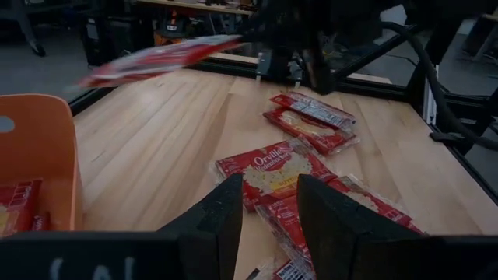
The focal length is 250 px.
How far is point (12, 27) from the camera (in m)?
3.232
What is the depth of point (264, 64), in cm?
73.0
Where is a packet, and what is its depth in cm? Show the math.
Location: (329, 139)
Opposite edges: (263, 115), (346, 147)
Size in the image = √((346 − 263)² + (147 − 115)²) = 89 px
Real size ≈ 17.7 cm
Depth = focal length × real size / size in the image = 250 × 17.7 / 89 = 49.7 cm
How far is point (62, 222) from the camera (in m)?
0.281
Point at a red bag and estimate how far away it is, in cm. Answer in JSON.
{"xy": [270, 166], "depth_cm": 39.0}
